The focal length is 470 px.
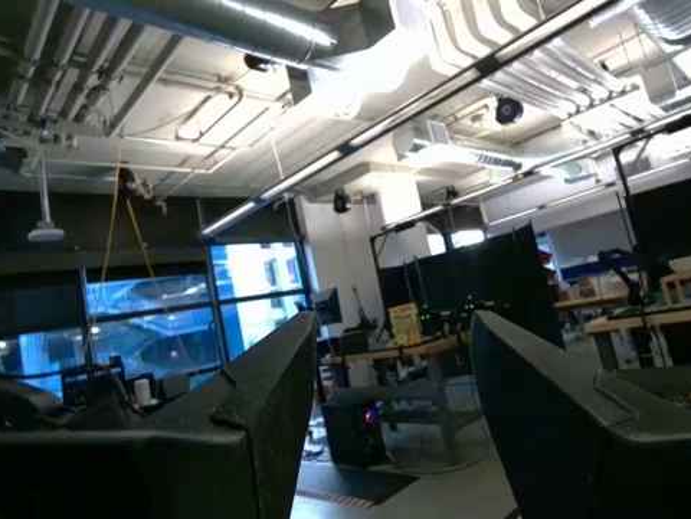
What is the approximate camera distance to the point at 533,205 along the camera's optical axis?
4902mm

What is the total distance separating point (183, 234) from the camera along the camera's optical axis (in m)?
4.866

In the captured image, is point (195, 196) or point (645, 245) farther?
point (195, 196)

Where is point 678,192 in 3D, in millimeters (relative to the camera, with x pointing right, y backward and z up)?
(1998, -2717, 401)

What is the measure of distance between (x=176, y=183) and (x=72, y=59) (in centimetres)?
200.7

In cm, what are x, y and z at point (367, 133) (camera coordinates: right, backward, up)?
(17.2, -355.6, 95.6)

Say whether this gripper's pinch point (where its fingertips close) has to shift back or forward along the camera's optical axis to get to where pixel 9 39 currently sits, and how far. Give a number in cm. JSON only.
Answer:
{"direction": "forward", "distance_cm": 224.0}

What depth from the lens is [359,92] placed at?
3049 millimetres

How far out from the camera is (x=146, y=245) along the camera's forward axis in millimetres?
4637

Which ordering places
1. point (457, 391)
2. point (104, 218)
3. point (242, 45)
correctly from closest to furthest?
1. point (242, 45)
2. point (457, 391)
3. point (104, 218)

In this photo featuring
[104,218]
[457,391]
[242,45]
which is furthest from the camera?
[104,218]

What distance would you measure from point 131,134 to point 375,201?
8.984ft

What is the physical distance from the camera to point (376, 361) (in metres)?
3.699

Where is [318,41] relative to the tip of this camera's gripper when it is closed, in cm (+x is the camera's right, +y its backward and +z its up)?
(-15.3, -234.9, 116.4)

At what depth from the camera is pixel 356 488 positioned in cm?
323.8

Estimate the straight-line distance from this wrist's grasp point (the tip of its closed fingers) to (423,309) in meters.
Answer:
3.607

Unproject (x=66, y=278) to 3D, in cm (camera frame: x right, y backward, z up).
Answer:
(-245.0, -418.1, -17.1)

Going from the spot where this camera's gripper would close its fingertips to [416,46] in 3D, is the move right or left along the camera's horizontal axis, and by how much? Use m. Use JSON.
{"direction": "right", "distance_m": 0.395}

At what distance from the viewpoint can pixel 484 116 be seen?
4.379 m

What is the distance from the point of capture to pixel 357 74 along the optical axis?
281.2cm

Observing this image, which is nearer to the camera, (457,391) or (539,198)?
(457,391)

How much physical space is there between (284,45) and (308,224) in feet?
9.807

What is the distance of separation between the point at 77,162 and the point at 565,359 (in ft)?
13.407

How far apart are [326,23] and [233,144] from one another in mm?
1729

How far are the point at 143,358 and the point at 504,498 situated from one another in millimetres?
3377

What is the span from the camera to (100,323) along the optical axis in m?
4.298

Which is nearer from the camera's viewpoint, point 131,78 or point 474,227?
point 131,78
